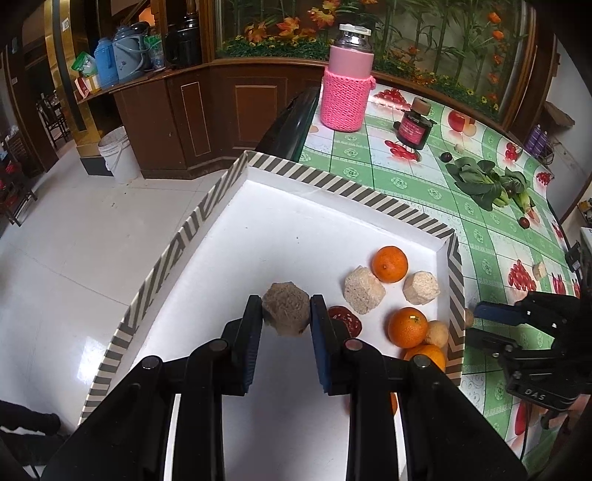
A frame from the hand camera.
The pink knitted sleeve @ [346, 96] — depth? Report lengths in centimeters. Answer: About 28.9 centimeters
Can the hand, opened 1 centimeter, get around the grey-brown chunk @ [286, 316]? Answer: Nope
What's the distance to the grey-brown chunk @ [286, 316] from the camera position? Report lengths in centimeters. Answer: About 10.7 centimeters
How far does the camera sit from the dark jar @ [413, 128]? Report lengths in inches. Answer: About 12.3 inches
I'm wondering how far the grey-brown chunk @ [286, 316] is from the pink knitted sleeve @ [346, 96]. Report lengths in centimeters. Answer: About 33.1 centimeters
